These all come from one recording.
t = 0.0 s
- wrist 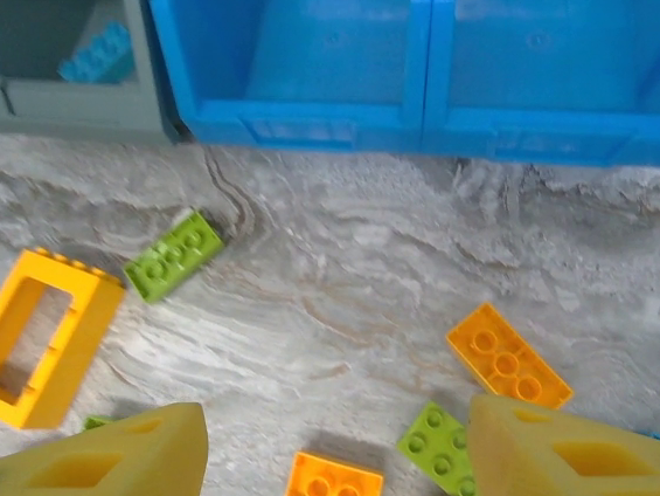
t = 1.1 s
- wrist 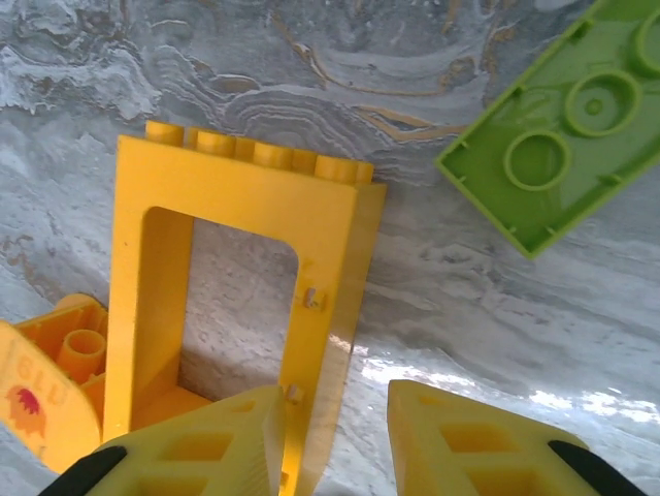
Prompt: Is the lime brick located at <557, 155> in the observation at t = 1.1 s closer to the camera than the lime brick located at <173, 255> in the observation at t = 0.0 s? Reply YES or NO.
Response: YES

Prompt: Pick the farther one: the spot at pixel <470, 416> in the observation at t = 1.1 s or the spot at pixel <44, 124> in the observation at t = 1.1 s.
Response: the spot at pixel <44, 124> in the observation at t = 1.1 s

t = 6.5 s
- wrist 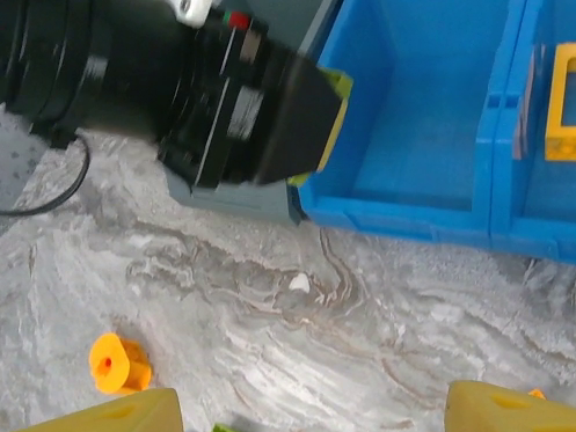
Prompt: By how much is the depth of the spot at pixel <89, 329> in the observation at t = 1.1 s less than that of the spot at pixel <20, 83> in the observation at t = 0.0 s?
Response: 16.0cm

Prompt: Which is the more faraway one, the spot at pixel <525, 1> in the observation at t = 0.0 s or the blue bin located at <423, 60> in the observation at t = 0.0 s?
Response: the spot at pixel <525, 1> in the observation at t = 0.0 s

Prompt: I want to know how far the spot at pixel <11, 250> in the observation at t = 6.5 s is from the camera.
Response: ~65.0cm

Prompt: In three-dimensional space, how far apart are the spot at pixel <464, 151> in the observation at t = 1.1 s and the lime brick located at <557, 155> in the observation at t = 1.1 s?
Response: ~2.0cm

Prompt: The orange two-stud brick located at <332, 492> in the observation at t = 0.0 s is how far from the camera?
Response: ~23.6cm

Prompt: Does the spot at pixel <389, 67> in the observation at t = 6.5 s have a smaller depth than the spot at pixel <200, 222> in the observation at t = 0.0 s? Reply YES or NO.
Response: NO

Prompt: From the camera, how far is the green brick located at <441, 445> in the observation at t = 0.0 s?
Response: ~23.7cm

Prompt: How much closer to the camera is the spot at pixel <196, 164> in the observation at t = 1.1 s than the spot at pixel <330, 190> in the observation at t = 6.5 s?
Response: 31.6cm

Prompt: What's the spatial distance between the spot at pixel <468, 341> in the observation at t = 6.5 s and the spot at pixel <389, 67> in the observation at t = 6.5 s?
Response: ~29.4cm

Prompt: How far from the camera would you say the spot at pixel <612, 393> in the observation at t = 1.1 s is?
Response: ~10.1cm

